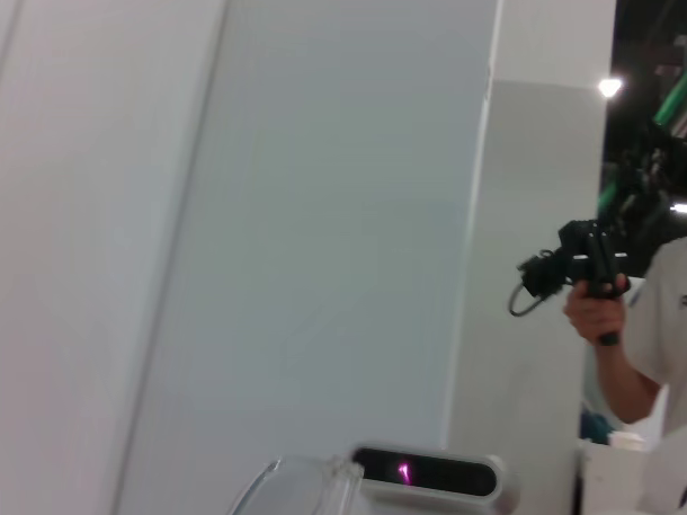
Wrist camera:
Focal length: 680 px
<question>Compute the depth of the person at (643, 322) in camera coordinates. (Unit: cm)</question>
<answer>113.5 cm.</answer>
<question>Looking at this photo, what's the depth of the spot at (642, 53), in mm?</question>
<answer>3894 mm.</answer>
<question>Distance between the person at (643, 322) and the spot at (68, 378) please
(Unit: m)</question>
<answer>0.882 m.</answer>
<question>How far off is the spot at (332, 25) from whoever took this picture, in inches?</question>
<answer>37.1 in.</answer>
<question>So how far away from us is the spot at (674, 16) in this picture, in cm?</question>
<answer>365.6 cm.</answer>
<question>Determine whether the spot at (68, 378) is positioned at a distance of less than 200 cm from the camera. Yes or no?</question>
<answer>Yes.</answer>
